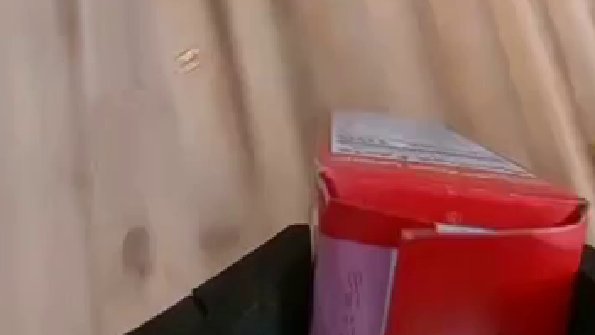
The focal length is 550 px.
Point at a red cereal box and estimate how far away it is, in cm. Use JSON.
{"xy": [450, 236], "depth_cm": 7.4}
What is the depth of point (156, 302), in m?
0.35
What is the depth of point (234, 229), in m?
0.21
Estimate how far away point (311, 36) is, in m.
0.23
